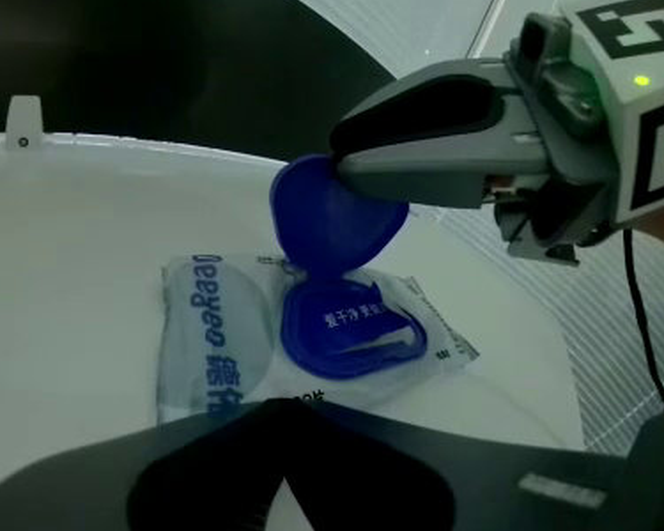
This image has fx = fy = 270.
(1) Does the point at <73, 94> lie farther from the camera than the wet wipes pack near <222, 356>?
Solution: yes
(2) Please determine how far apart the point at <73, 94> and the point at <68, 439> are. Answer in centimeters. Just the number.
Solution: 31.1
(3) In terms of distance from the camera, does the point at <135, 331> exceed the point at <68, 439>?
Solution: yes
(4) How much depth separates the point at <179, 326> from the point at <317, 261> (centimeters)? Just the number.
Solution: 4.7
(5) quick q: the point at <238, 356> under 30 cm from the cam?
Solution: yes
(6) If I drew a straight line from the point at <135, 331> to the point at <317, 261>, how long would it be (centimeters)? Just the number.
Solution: 10.5
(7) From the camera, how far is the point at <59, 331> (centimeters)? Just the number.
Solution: 7.8
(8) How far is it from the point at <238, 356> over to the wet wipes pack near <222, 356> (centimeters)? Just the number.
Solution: 0.7
